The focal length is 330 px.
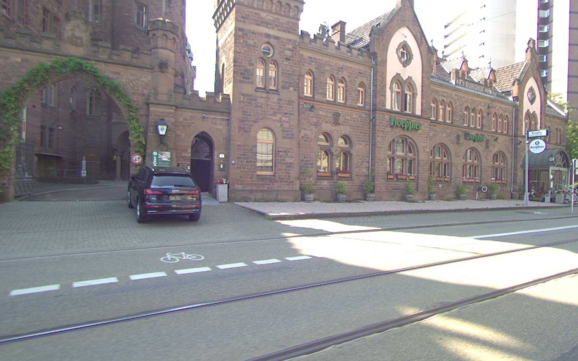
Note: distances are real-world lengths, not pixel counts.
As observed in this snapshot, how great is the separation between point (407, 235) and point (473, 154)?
836 inches

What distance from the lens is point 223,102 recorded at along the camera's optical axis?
15615 millimetres

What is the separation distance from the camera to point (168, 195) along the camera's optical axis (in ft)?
31.8

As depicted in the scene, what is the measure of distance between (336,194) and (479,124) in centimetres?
1609

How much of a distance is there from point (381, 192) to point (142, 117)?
13.8 m

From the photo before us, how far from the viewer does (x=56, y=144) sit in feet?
78.6

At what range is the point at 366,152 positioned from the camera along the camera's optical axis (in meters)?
20.2

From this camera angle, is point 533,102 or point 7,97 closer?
point 7,97

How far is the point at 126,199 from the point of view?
12478 millimetres

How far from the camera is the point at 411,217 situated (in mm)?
14219

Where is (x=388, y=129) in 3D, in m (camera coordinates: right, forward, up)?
(6.05, 20.65, 2.98)

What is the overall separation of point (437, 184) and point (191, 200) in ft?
64.3

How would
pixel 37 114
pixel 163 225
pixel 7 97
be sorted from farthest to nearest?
pixel 37 114 → pixel 7 97 → pixel 163 225

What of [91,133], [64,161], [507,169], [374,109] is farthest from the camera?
[507,169]

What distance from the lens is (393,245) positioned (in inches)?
316

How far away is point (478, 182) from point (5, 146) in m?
29.6

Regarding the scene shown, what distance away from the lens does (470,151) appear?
26.7 m

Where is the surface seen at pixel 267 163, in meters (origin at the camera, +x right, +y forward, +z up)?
(-1.10, 16.55, 0.81)

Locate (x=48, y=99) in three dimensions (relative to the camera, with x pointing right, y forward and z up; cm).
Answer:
(-1731, 2347, 560)

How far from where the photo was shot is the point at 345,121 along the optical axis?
19.3 meters

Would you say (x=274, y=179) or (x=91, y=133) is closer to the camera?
(x=274, y=179)

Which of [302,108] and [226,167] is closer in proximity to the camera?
[226,167]

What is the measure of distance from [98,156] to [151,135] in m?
16.4
